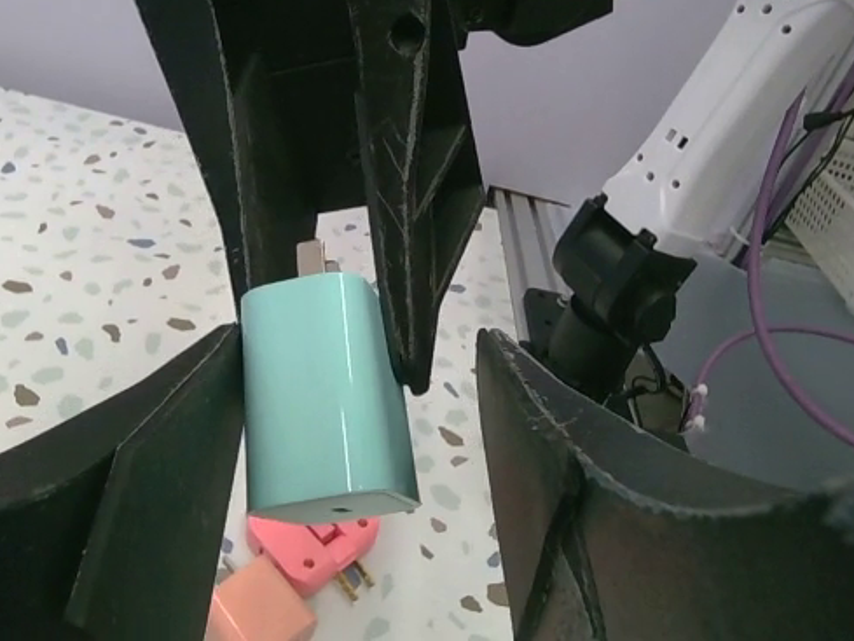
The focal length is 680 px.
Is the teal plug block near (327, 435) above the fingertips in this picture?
no
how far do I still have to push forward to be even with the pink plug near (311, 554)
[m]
about 0.030 m
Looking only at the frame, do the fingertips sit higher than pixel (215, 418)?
yes
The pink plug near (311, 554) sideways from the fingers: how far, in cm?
3.8 cm left
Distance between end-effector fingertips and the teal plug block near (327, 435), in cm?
about 3.0 cm
